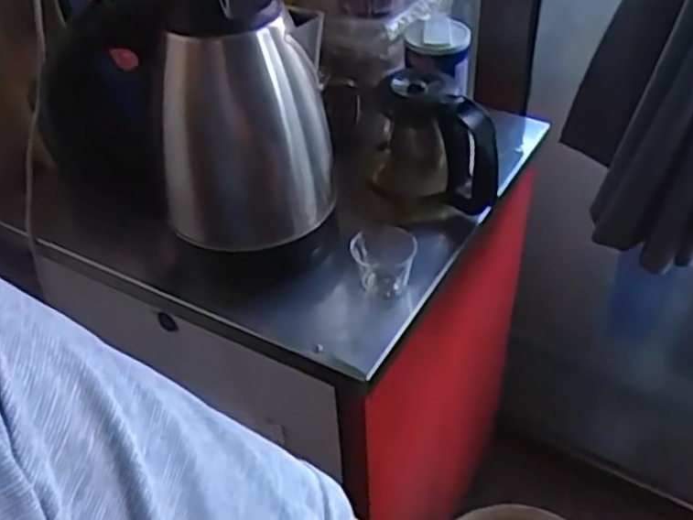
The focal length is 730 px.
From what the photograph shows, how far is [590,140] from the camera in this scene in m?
0.748

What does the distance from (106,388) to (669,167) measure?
1.870 ft

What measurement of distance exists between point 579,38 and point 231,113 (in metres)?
0.644

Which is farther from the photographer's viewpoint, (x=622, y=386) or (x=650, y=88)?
(x=622, y=386)

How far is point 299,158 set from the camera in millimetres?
609

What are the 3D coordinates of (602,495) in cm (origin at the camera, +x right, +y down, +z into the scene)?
(44.8, 41.2, 125.6)

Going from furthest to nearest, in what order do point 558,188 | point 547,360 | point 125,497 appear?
point 547,360, point 558,188, point 125,497

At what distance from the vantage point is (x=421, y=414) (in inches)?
51.01

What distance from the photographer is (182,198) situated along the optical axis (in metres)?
0.603

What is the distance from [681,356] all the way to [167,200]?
103.4 centimetres

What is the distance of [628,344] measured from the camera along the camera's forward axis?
1.314m

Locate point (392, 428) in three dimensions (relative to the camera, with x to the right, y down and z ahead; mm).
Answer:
(79, 289, 1250)

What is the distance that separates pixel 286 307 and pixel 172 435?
1.165 feet

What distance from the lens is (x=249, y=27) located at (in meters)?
0.524

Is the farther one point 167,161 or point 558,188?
point 558,188

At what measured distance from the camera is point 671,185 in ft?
2.188

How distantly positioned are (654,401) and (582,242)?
14.65 inches

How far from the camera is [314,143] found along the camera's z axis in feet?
2.015

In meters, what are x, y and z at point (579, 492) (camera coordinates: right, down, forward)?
(0.416, 0.414, 1.283)

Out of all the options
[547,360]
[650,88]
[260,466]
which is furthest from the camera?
[547,360]

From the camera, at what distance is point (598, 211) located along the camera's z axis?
0.715 metres

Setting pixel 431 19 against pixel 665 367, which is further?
pixel 665 367

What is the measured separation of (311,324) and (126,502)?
1.186ft
